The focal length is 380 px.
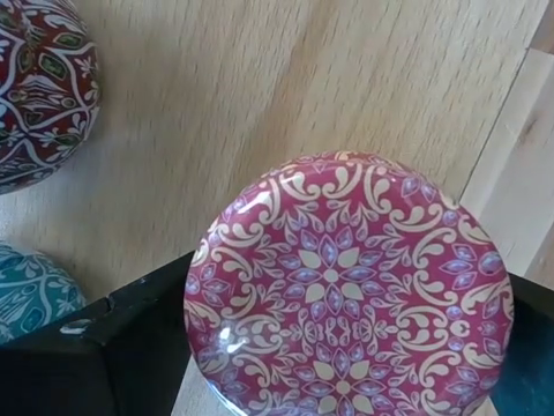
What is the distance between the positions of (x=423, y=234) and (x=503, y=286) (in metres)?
0.018

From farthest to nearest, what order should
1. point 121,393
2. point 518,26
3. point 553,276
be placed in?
point 553,276, point 518,26, point 121,393

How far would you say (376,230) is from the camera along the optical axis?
7.0 cm

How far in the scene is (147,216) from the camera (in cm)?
27.4

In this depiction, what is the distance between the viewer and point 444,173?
0.764 feet

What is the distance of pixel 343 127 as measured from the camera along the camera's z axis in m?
0.237

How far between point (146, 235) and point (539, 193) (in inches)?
10.52

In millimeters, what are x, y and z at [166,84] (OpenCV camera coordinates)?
(-72, -81, 250)

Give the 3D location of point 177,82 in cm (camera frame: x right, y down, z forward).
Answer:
(-6.5, -8.2, 24.9)

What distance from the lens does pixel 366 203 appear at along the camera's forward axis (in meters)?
0.069

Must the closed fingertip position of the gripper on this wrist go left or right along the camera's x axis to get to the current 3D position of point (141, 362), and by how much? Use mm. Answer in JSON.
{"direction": "left", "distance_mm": 41}

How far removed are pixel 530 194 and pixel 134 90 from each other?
26.6 cm

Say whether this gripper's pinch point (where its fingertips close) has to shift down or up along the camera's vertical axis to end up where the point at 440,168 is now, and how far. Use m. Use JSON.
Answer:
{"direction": "up", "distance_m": 0.046}

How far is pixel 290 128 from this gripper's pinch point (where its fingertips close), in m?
0.152

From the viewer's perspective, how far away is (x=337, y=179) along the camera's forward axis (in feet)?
0.228

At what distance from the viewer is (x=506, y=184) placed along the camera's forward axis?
0.228m

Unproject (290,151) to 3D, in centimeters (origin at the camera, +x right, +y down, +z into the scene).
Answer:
(0.9, -3.7, 24.6)

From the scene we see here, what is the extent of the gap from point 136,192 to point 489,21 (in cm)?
25.1

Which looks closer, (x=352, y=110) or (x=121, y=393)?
(x=121, y=393)

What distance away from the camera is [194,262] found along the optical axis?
0.078 metres

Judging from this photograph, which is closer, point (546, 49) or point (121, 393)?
point (121, 393)

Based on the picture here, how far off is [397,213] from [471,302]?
0.073 ft

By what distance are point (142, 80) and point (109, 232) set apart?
11.3 cm

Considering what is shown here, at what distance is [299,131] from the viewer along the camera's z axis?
242 millimetres

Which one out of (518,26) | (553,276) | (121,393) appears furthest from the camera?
(553,276)

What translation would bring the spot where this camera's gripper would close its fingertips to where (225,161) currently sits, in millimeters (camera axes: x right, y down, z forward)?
(-49, -52, 146)

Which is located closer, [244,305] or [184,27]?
[244,305]
